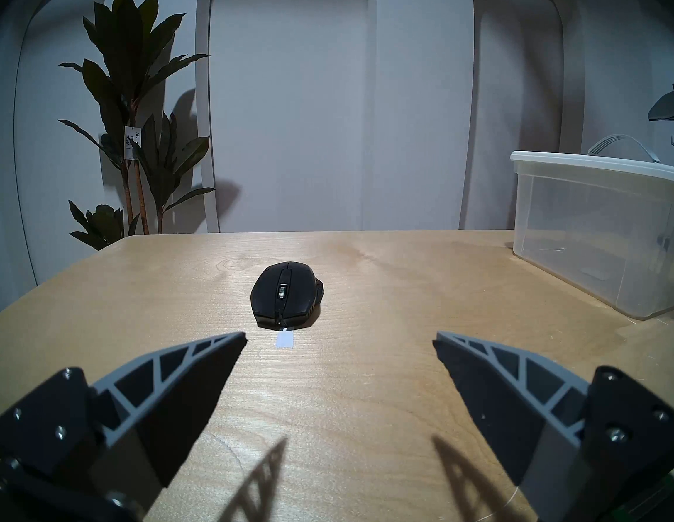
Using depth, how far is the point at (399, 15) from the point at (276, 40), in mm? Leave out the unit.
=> 606
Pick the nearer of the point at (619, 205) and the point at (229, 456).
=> point at (229, 456)
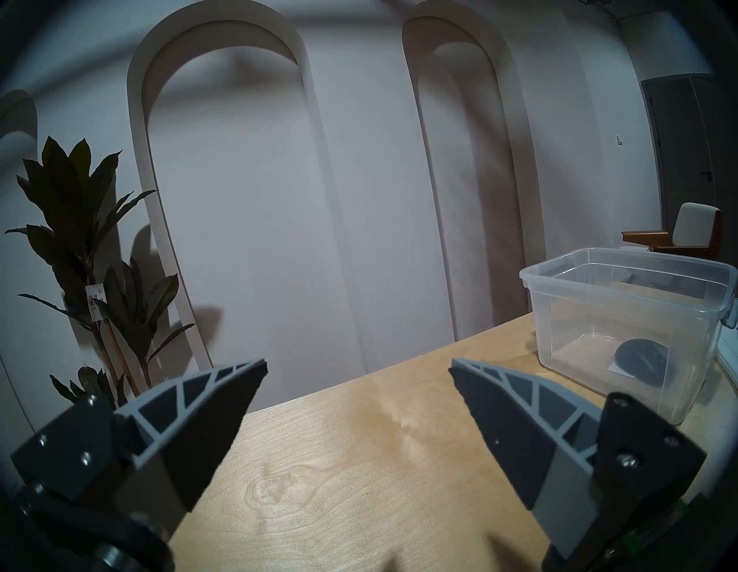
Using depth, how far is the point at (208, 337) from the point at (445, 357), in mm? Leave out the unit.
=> 1274
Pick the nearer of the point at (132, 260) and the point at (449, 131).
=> point at (132, 260)
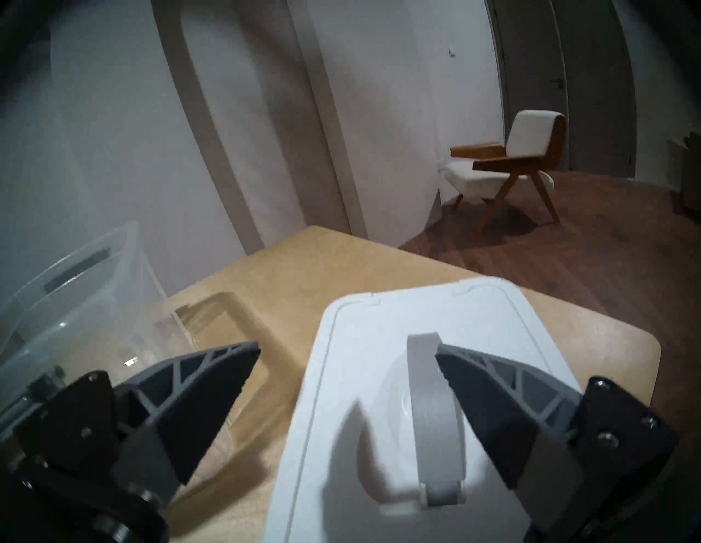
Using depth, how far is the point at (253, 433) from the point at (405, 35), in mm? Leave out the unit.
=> 2359
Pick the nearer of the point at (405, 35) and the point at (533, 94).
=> point at (405, 35)
